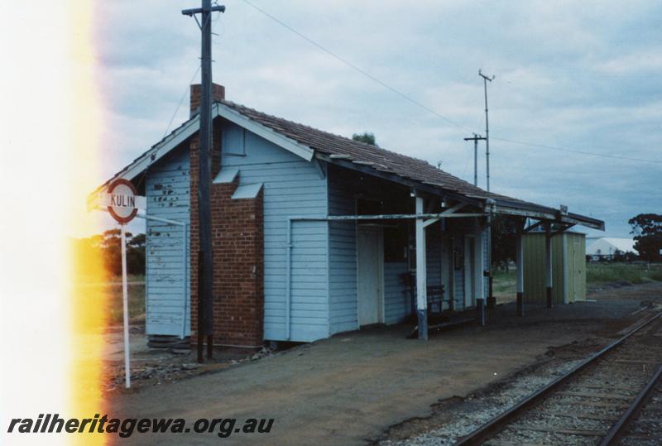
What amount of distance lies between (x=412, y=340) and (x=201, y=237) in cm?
418

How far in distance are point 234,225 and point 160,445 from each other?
7767mm

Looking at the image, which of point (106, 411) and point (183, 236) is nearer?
point (106, 411)

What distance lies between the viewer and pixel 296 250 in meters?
13.4

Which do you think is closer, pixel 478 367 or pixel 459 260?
pixel 478 367

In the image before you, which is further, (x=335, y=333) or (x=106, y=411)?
(x=335, y=333)

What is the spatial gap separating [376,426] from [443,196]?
6137mm

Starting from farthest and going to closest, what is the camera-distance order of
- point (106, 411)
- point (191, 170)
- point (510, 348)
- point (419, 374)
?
point (191, 170), point (510, 348), point (419, 374), point (106, 411)

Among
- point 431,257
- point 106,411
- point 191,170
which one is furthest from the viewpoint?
point 431,257

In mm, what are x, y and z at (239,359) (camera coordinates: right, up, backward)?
(-1674, -2500, -12656)

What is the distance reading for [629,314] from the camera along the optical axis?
18.8 m

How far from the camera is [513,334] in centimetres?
1357

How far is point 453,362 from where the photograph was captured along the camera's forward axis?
33.5ft

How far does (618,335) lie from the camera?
13.8 meters

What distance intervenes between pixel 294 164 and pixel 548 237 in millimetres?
10041

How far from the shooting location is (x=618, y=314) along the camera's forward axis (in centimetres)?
1839

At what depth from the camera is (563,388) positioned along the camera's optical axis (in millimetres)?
8617

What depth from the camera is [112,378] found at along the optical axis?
35.4ft

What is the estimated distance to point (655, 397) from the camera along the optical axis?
818 cm

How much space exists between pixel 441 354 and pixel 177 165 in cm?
708

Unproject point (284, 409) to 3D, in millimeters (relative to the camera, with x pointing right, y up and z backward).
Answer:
(-496, -1977, -7340)

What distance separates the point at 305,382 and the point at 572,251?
1683cm

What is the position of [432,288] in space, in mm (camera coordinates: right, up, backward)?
(2302, -1484, -15695)
